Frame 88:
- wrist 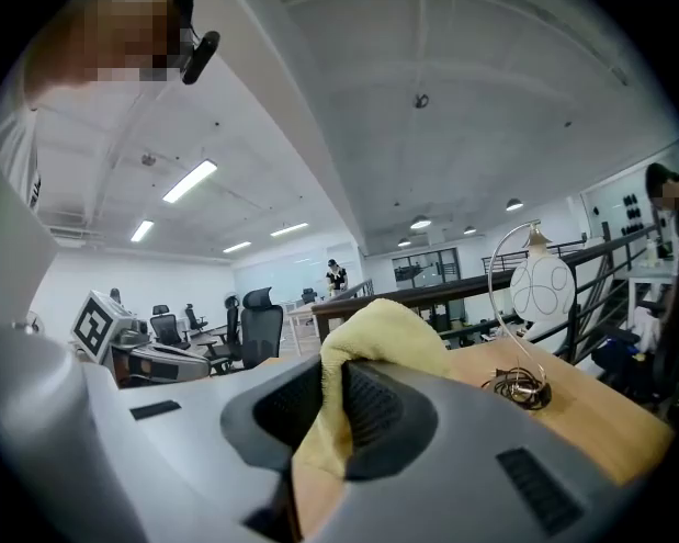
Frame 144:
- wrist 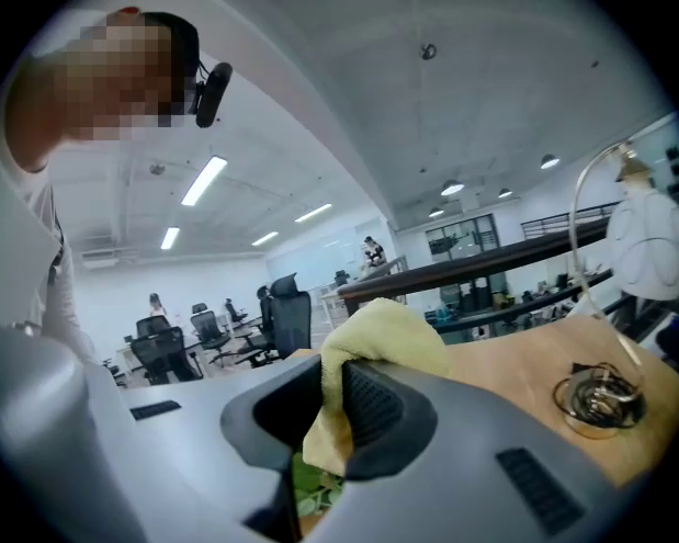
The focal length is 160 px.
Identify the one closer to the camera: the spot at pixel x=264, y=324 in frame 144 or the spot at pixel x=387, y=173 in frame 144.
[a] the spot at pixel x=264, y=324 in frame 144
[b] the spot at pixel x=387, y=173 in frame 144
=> a
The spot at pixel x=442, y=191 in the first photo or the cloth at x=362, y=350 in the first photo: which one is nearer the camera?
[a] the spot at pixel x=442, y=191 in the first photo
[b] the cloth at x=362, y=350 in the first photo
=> b
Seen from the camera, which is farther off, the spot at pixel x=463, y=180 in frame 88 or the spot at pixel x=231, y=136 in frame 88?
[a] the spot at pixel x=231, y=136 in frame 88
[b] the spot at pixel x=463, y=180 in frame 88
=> b
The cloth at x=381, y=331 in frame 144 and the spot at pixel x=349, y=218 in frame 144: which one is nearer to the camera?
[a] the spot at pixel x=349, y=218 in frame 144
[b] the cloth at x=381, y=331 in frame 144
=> b
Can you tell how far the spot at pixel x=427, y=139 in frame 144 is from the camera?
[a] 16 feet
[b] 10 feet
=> b
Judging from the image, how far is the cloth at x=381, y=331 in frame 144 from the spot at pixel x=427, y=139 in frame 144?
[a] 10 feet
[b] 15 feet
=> b
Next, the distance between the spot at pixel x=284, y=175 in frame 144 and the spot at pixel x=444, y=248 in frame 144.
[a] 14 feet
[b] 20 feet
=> b
